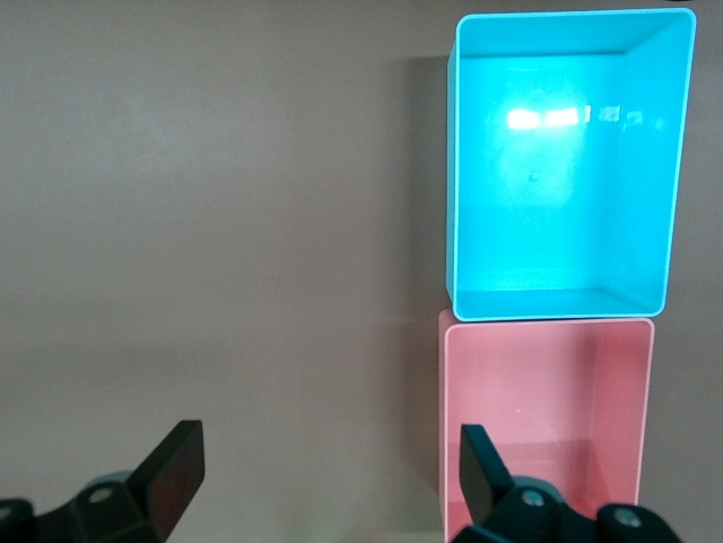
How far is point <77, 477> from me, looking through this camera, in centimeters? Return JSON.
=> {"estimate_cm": 64.1}
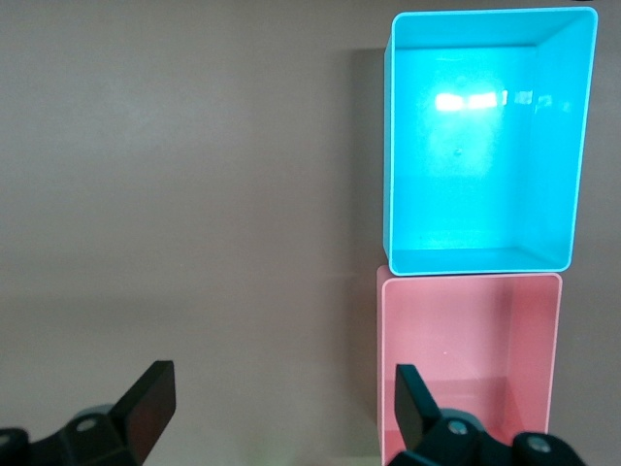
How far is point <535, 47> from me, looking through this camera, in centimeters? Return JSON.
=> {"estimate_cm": 53.2}
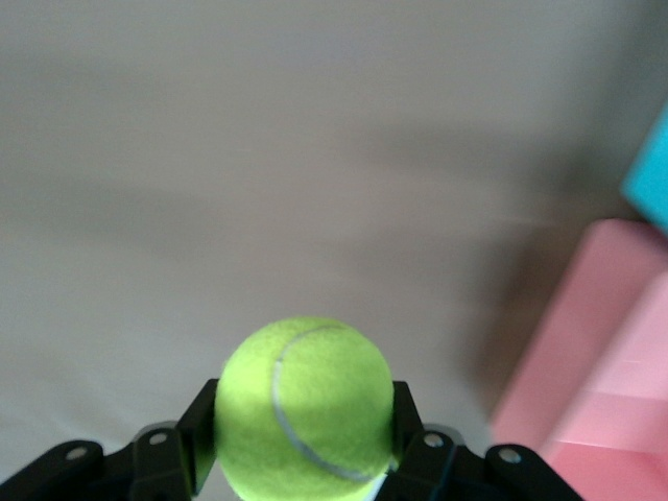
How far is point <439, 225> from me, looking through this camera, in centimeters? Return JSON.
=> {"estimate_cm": 33.7}
